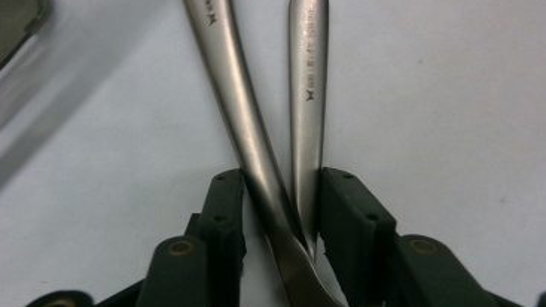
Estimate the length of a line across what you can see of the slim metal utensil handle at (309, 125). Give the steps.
Physical span ≈ 1.0 cm
Opposite edges: (292, 125), (323, 125)
Apparent span = 323 - 292 = 31 px
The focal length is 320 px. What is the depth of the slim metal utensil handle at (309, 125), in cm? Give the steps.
Distance = focal length × physical span / apparent span = 320 × 1.0 / 31 = 10.3 cm
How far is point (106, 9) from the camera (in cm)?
10.4
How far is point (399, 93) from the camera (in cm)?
10.8
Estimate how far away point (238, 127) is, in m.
0.101
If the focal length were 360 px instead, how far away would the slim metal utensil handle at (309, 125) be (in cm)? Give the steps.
Distance = focal length × physical span / apparent span = 360 × 1.0 / 31 = 11.6 cm
